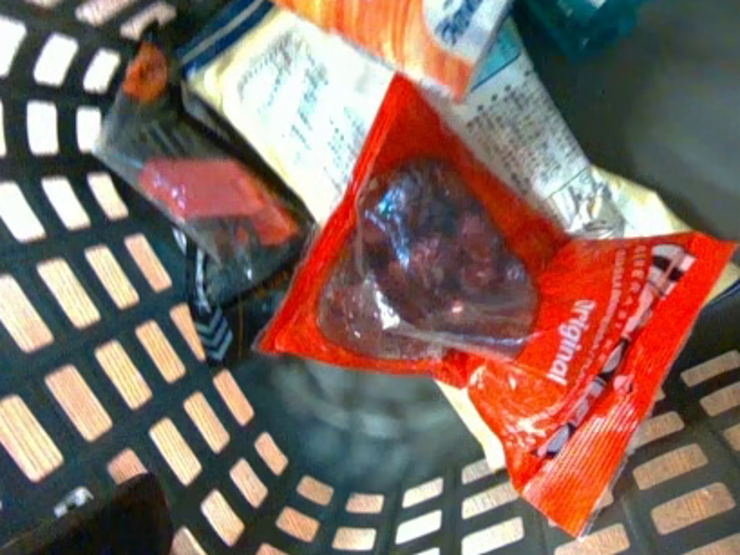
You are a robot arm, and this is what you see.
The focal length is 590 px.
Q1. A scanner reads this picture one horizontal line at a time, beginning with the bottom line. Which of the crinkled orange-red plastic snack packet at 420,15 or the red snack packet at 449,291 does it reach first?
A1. the red snack packet

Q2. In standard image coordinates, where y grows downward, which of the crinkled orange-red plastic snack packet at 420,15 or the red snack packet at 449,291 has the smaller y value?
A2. the crinkled orange-red plastic snack packet

